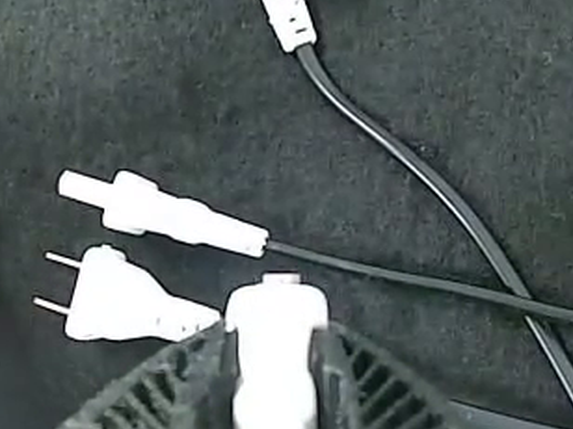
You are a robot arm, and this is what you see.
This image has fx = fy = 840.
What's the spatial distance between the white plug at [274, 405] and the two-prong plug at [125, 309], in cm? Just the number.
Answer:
9.8
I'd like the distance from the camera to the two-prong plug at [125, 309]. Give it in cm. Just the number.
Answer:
20.9
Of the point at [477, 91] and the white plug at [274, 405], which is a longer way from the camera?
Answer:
point at [477, 91]
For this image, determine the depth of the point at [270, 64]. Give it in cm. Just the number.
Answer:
22.0
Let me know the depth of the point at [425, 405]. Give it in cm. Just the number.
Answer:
10.7
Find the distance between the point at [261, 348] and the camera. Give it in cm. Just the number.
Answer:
12.7
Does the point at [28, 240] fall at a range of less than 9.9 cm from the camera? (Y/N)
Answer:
N
